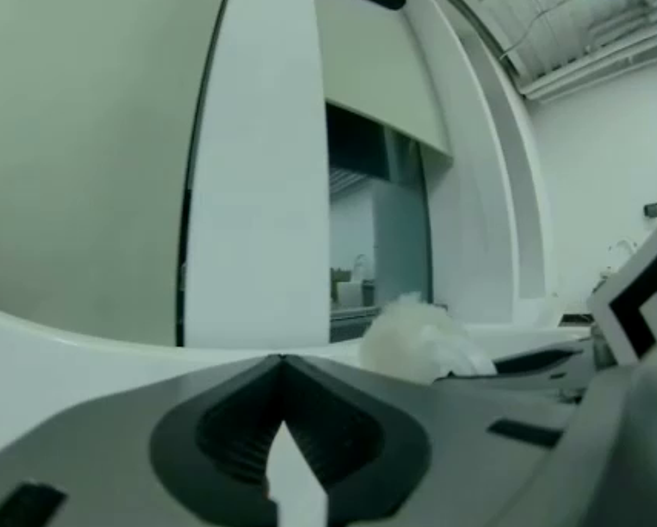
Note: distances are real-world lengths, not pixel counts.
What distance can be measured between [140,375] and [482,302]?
1.132 m

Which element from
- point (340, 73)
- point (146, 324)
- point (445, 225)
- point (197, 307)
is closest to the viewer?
point (197, 307)

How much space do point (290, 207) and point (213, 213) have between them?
0.115m

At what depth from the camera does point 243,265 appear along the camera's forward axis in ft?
0.971

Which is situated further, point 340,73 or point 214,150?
point 340,73

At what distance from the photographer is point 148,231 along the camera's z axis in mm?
349

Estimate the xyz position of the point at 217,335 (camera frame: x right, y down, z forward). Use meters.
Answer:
(-0.139, 0.095, 0.272)

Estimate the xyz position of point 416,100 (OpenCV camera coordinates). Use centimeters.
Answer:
(40.3, -68.4, 85.6)

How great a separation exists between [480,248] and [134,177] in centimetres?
119.2

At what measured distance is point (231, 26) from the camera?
0.276m

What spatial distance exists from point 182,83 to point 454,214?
1.133m

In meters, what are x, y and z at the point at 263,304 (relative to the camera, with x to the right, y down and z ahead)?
(-0.088, 0.058, 0.311)

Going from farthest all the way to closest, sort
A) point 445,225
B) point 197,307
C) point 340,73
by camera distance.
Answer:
point 445,225, point 340,73, point 197,307

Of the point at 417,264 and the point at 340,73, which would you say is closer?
the point at 340,73

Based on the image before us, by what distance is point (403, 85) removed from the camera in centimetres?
82.3

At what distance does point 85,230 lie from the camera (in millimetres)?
279

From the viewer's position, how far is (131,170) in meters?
0.324

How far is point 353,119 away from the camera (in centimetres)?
90.4

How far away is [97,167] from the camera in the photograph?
28.4 centimetres

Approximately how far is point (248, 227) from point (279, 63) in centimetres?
32.0

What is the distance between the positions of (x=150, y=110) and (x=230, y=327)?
0.473 meters

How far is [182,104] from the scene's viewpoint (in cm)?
37.2

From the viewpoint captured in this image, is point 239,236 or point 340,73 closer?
point 239,236
